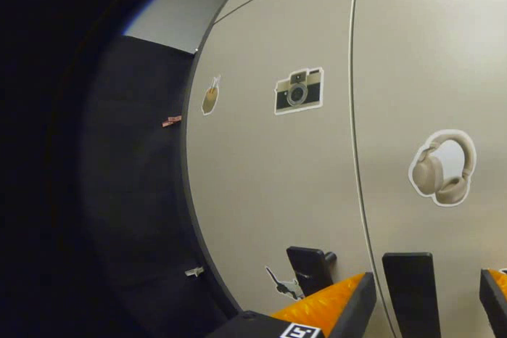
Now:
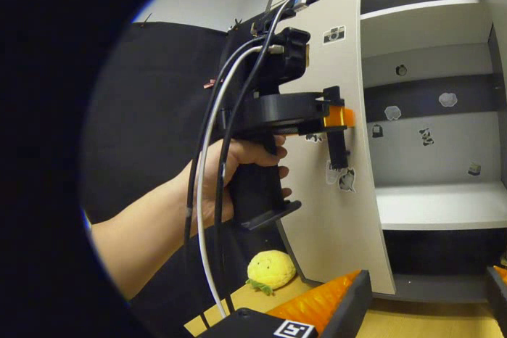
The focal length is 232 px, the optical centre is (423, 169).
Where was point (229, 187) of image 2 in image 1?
moved
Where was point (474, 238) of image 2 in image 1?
hidden
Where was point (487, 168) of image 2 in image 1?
hidden
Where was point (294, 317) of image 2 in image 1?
on the gripper
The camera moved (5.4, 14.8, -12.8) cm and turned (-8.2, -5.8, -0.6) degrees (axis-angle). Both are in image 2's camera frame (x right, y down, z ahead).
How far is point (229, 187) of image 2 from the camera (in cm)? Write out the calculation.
Same point in image 1: it moved, so can't triangulate
Depth ~ 14.1 cm
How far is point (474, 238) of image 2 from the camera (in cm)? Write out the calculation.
Same point in image 1: hidden, so can't triangulate
Depth ~ 63.1 cm
